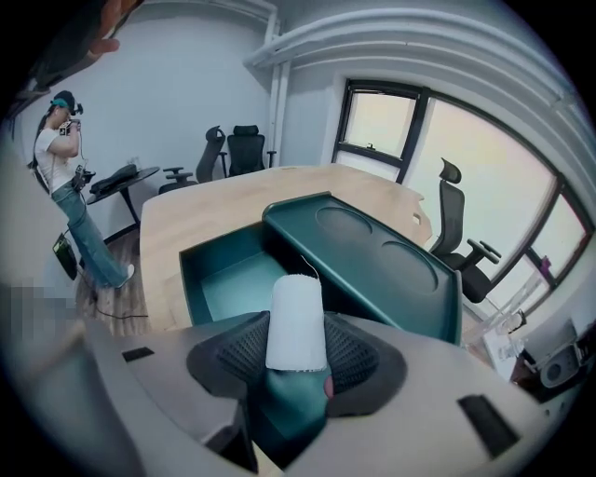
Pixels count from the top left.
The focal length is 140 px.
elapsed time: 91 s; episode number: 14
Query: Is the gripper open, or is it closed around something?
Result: Closed around a white object
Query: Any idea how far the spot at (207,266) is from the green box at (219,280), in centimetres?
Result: 2.5 centimeters
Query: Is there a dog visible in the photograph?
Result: No, there is no dog visible in the photograph.
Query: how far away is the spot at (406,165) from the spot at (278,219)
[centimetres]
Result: 174.6 centimeters
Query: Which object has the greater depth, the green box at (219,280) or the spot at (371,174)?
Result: The spot at (371,174)
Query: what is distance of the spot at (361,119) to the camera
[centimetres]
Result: 127.9 centimeters
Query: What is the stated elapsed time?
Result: 91 s
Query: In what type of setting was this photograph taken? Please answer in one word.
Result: Office
